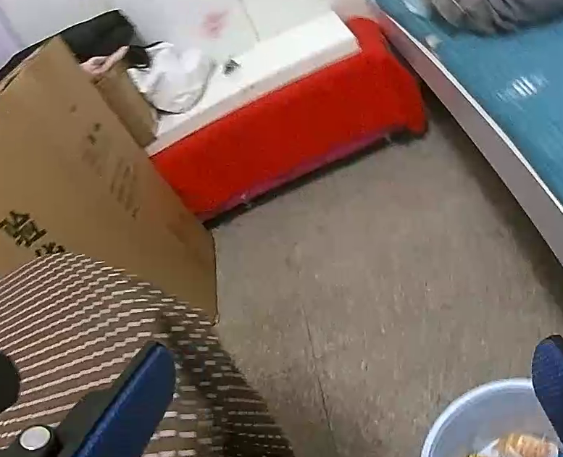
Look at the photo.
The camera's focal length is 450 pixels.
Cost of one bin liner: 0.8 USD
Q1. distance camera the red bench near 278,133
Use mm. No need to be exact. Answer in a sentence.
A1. Looking through the camera, the red bench near 278,133 is about 1280 millimetres away.

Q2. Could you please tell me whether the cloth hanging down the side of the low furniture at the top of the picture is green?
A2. No, that cloth is red.

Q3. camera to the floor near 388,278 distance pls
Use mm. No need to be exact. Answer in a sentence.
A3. From the viewpoint of this photo, the floor near 388,278 is 1092 millimetres away.

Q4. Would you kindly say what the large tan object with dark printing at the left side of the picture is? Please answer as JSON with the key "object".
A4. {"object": "cardboard box"}

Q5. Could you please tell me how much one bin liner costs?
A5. One bin liner costs 0.8 USD.

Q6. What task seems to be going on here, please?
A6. Possibly tidying up the room

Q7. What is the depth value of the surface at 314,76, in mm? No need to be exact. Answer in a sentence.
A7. The depth of the surface at 314,76 is 1185 millimetres.

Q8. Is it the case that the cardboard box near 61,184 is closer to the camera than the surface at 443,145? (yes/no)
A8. Yes

